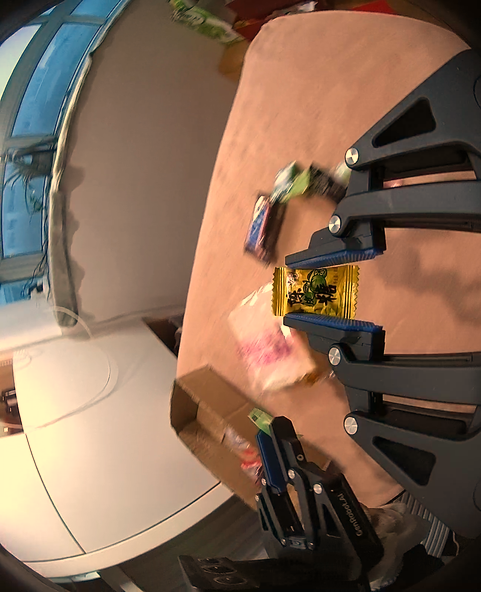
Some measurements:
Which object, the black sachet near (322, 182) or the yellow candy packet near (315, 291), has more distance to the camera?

the black sachet

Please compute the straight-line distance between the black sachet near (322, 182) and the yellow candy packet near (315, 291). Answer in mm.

about 126 mm

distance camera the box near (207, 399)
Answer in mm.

about 289 mm

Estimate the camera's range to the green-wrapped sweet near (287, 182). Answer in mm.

about 196 mm

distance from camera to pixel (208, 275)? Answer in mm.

about 320 mm

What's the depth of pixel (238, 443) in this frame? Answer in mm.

about 289 mm

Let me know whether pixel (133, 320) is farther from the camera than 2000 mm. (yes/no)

no

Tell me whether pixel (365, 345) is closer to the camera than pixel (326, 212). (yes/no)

yes

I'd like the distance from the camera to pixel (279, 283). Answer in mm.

about 124 mm

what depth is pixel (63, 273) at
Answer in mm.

about 519 mm

